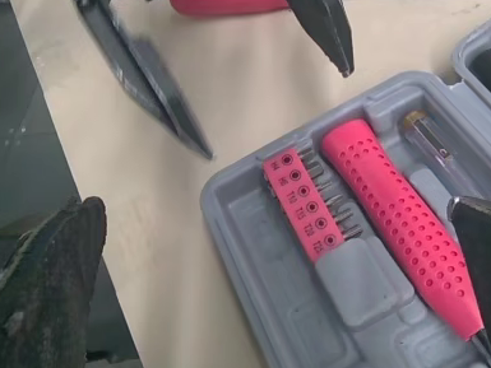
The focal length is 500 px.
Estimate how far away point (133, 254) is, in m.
0.244
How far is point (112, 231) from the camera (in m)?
0.255
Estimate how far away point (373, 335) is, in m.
0.182
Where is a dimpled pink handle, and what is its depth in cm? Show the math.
Location: (426, 252)
Endpoints: (387, 243), (433, 211)
Apparent size = √((433 - 387)² + (243 - 211)²) = 56 px
Actual size ≈ 2.2 cm
Depth = focal length · actual size / apparent size = 500 · 2.2 / 56 = 19.6 cm
